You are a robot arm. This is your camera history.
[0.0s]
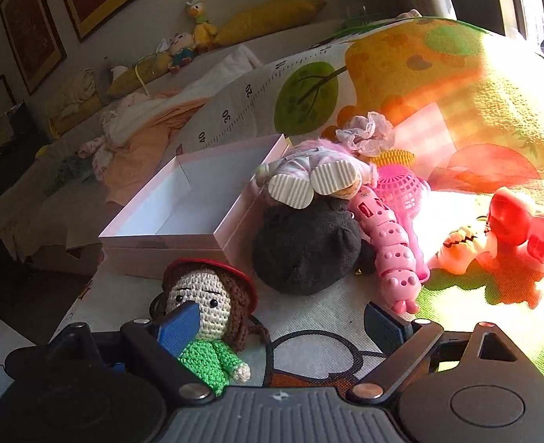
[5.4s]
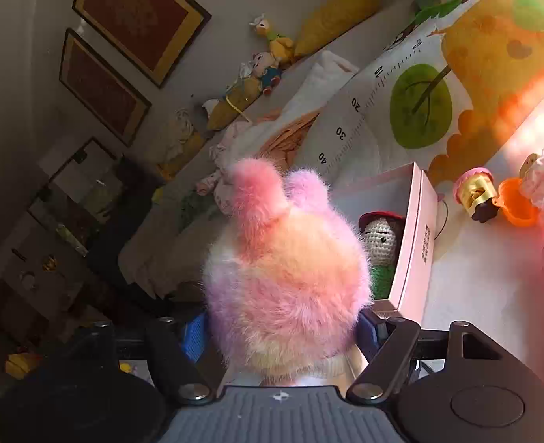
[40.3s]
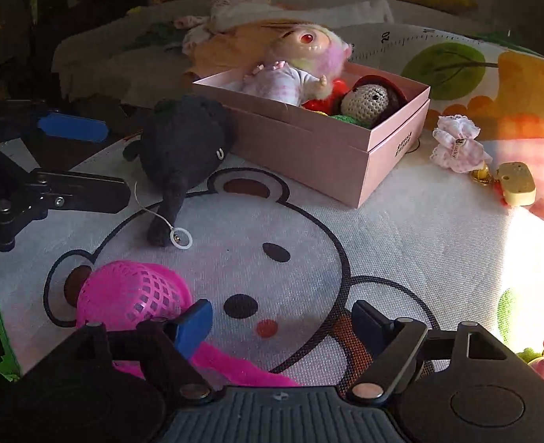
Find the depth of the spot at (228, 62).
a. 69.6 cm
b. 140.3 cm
a
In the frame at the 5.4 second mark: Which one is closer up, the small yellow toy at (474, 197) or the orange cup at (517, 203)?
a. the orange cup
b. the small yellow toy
a
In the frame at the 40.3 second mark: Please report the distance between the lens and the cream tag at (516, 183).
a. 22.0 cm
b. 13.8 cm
a
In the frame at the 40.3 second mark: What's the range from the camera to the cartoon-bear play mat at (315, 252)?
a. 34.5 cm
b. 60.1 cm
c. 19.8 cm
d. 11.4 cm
c
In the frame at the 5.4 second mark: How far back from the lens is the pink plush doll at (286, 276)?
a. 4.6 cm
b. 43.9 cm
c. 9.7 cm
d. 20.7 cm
c
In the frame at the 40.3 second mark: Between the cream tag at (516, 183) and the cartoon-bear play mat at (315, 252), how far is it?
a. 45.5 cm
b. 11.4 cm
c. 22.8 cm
c
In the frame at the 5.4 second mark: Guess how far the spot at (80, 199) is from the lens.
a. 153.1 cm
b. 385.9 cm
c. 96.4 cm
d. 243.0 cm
d
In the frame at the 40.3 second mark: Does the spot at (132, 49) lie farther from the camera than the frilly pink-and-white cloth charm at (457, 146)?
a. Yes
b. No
a
